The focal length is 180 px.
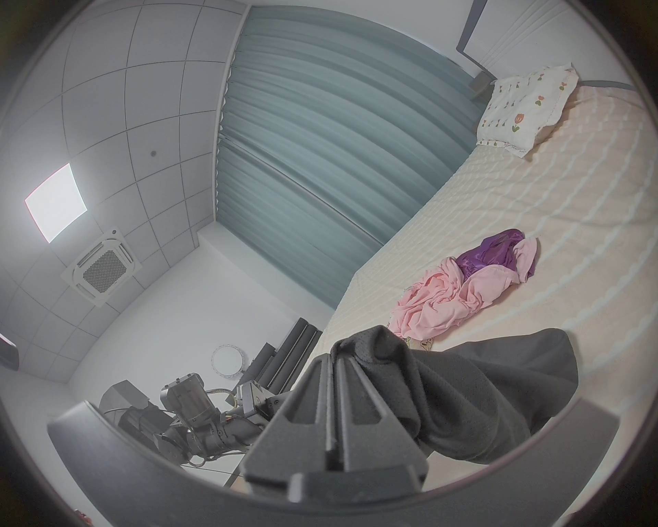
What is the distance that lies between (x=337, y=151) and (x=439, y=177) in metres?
0.934

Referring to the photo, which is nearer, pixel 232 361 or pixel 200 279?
pixel 232 361

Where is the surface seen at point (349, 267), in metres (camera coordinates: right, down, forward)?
(0.281, 0.043, 2.327)

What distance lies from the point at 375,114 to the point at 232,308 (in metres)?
3.165

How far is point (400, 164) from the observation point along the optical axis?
1.325 meters

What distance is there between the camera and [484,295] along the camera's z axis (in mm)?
285

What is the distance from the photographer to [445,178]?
4.017ft

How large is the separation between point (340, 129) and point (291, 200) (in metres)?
0.994

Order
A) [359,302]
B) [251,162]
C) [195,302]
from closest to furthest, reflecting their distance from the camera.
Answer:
[359,302] < [251,162] < [195,302]

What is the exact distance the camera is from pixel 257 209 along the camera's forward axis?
239.7 centimetres

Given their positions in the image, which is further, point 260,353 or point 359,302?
point 260,353

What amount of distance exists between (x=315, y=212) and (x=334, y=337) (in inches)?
56.09

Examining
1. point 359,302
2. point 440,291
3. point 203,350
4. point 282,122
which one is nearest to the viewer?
point 440,291

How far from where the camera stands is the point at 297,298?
2943 mm

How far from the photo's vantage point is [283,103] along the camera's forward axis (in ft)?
4.366

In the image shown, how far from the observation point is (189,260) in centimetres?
275.5

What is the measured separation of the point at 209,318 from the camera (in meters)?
2.445

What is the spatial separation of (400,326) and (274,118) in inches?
82.13

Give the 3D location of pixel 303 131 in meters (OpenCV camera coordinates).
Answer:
(-0.240, -1.277, 1.459)

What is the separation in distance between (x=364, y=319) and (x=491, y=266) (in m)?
0.655

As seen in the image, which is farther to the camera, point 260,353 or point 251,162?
point 260,353

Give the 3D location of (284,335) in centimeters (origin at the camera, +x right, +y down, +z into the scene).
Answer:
(-72.9, 119.0, 279.7)

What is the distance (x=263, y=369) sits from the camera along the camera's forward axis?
7.132ft
